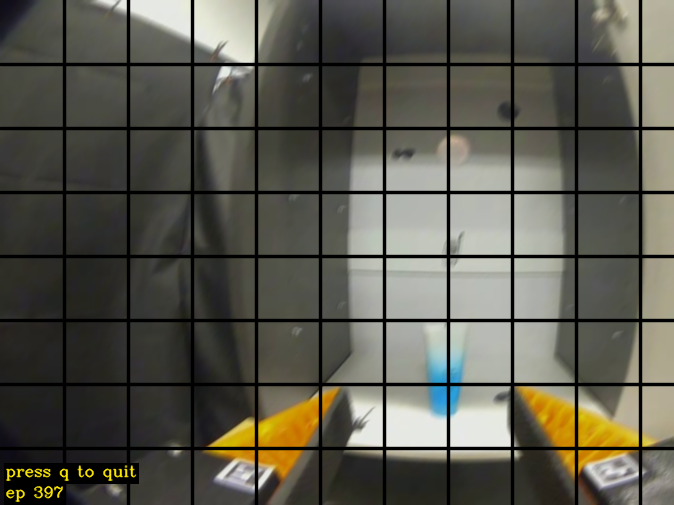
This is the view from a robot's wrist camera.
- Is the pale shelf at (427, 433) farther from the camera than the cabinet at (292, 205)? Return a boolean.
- False
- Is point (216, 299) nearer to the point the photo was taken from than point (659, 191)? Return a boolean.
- False
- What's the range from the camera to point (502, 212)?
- 45 cm
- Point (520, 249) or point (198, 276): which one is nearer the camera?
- Point (520, 249)
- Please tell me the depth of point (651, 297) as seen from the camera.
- 18 cm
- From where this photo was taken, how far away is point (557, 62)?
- 37 cm
